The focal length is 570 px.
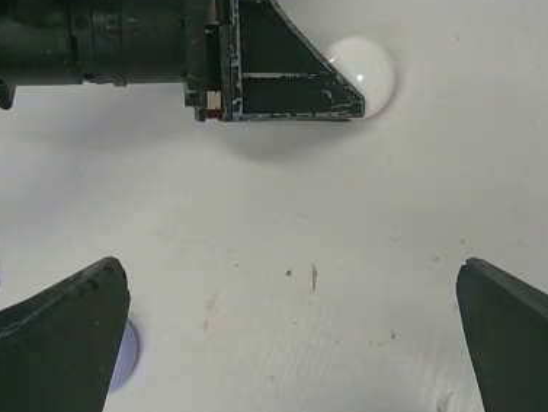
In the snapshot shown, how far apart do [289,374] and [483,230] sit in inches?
5.22

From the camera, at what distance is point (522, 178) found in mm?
303

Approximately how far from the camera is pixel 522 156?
307 mm

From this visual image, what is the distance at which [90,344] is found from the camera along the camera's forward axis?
126mm

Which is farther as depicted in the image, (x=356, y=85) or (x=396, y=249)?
(x=356, y=85)

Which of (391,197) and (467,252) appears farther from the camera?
(391,197)

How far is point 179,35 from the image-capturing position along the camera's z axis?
291 mm

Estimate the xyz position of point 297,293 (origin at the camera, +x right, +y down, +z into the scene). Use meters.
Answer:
(0.014, 0.051, 0.331)

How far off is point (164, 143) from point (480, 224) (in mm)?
227

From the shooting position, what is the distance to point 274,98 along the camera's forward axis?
0.309 meters

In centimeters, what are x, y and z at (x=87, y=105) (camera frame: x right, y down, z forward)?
(-14.9, -8.0, 45.9)

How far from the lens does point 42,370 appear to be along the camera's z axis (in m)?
0.103

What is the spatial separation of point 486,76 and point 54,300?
295 millimetres

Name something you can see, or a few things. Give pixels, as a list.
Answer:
- lavender case (127, 354)

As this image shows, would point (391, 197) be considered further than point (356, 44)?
No

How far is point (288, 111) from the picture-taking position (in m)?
0.314

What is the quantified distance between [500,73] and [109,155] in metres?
0.279

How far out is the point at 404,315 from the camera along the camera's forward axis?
11.90 inches
